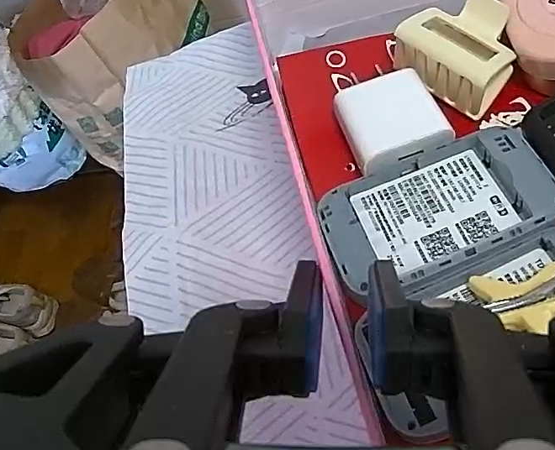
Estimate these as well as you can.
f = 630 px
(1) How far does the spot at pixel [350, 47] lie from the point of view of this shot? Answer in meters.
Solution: Roughly 0.312 m.
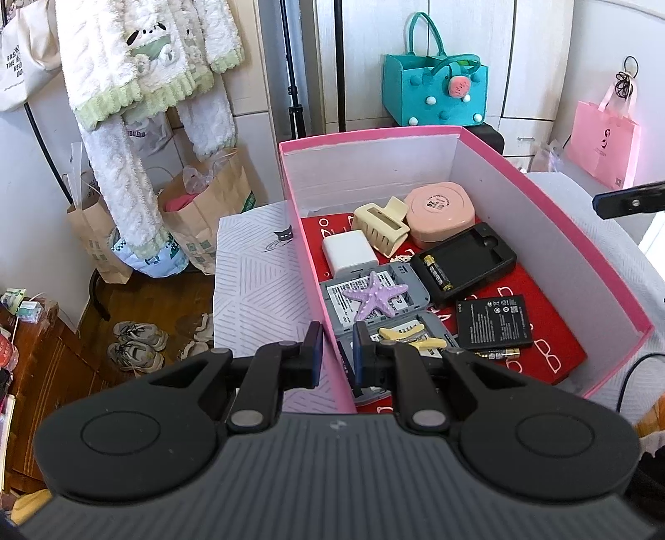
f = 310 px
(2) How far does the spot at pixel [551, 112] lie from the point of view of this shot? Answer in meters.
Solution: Roughly 1.028 m.
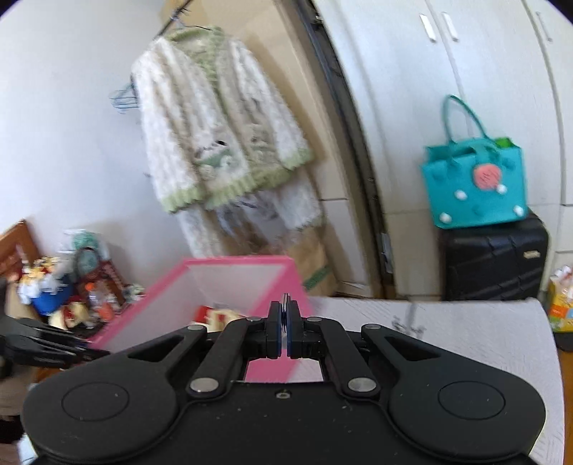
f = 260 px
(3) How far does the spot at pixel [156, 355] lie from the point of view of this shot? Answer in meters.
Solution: Roughly 0.072 m.
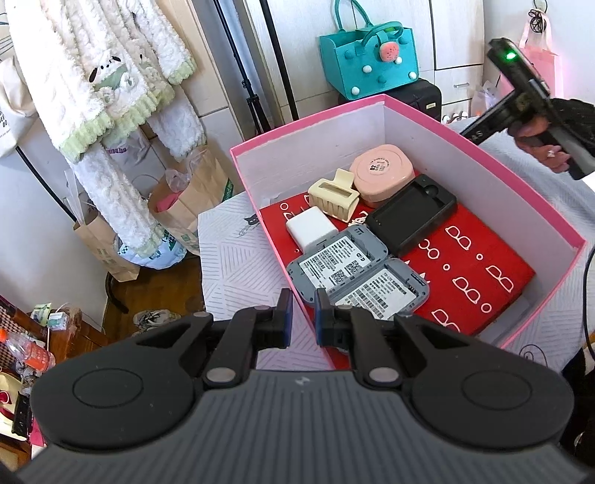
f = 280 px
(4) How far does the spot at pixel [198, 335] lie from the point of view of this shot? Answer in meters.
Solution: Roughly 0.075 m.
